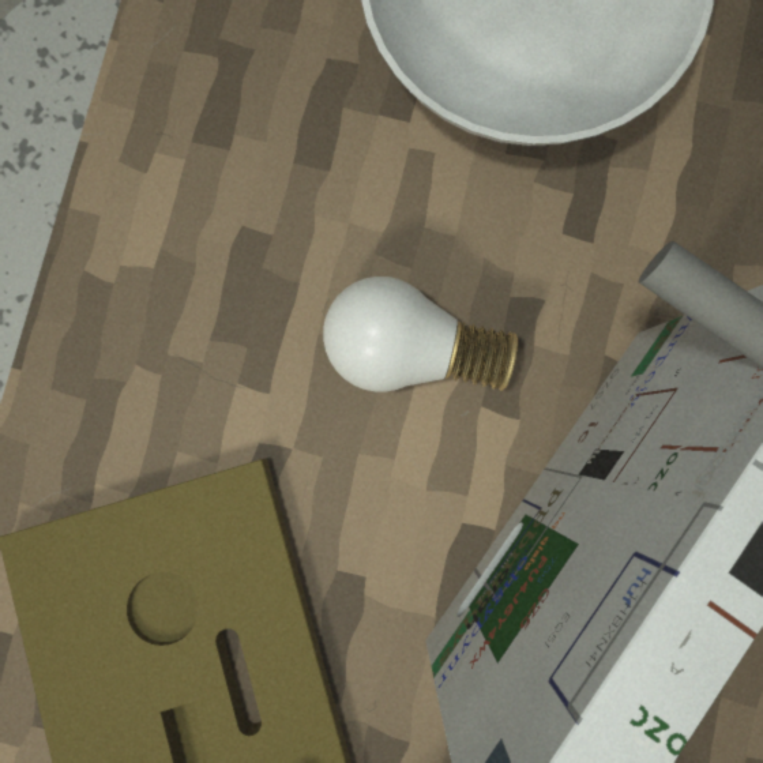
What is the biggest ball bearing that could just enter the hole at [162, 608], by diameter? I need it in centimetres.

3.1

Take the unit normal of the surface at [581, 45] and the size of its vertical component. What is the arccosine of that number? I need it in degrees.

4

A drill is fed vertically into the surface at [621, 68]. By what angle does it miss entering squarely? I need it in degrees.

42

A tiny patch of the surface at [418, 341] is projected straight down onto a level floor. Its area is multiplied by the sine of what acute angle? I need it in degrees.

62

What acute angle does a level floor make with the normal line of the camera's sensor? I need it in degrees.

85

